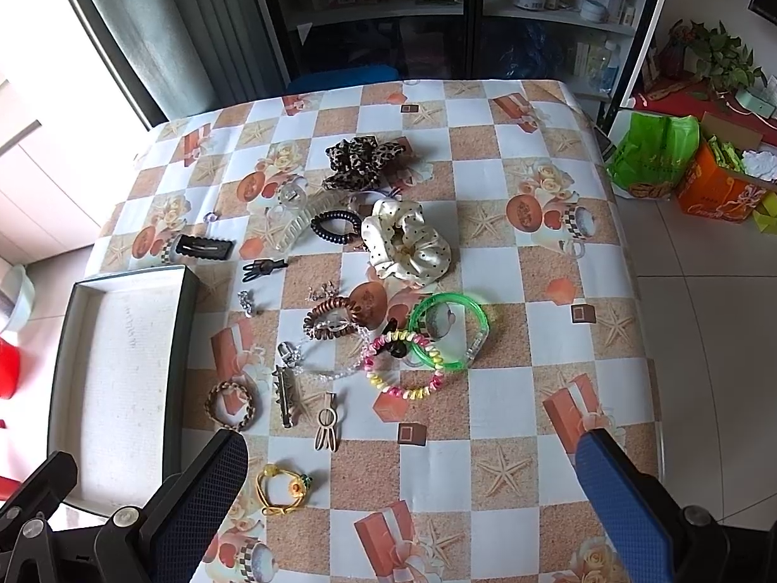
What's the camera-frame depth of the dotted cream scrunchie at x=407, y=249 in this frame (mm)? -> 392
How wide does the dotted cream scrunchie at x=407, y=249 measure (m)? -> 0.098
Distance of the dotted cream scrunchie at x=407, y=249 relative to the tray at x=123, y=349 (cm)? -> 36.6
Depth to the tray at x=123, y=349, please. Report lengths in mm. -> 383
